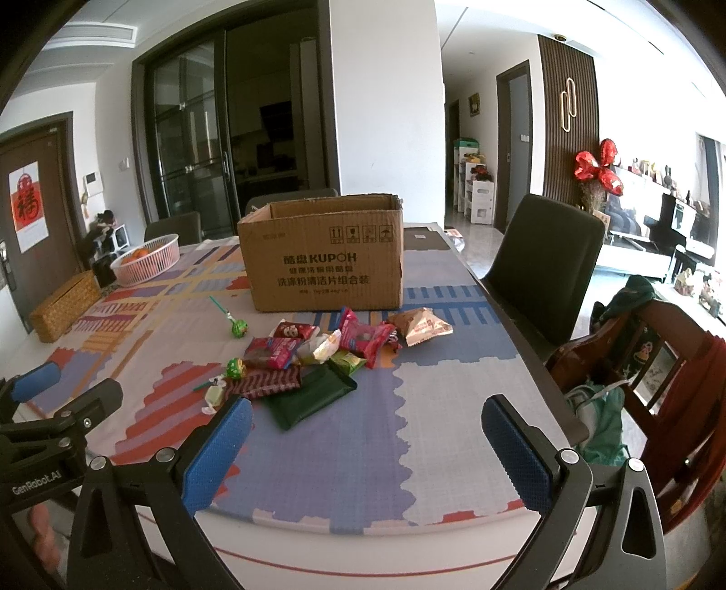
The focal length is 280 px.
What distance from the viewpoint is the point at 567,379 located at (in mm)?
413

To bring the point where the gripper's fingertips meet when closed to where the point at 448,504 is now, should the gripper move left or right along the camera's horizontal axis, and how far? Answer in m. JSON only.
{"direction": "right", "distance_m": 0.062}

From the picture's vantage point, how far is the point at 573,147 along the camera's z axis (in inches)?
65.85

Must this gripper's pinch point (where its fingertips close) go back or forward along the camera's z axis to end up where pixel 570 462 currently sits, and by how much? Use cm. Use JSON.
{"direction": "back", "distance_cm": 7.3}

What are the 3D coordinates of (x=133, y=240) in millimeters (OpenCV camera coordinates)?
(-1913, -589, 1635)

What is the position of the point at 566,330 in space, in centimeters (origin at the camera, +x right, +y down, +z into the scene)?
(51.6, 4.5, 59.1)

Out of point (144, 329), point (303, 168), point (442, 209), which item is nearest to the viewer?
point (144, 329)

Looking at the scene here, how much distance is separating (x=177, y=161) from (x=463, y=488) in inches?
89.74

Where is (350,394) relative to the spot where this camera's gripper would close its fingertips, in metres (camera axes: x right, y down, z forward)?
(-0.019, 0.049, 0.157)

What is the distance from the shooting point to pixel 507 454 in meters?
0.080

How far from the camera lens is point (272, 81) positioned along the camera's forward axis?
1.278 m

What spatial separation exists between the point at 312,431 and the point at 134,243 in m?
2.426

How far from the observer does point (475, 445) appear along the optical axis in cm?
21.9

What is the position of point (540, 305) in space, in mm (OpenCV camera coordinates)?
(487, -20, 679)

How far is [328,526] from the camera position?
164 millimetres

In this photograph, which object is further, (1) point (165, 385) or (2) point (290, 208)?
(2) point (290, 208)

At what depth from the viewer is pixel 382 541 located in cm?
15.4

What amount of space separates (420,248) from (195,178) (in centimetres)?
179.4

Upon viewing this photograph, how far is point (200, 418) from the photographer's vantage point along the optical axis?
0.831 ft

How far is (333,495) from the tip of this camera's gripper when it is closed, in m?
0.128

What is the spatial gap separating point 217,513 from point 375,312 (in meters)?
0.331

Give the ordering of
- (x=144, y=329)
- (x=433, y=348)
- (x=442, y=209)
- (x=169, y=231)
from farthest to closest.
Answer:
(x=442, y=209) > (x=169, y=231) > (x=144, y=329) > (x=433, y=348)

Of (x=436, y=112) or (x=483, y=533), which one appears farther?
(x=436, y=112)

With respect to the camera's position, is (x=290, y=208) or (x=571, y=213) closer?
(x=290, y=208)

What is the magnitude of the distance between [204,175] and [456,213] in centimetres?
344.1

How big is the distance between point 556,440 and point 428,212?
59.22 inches

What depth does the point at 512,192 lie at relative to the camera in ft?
9.896
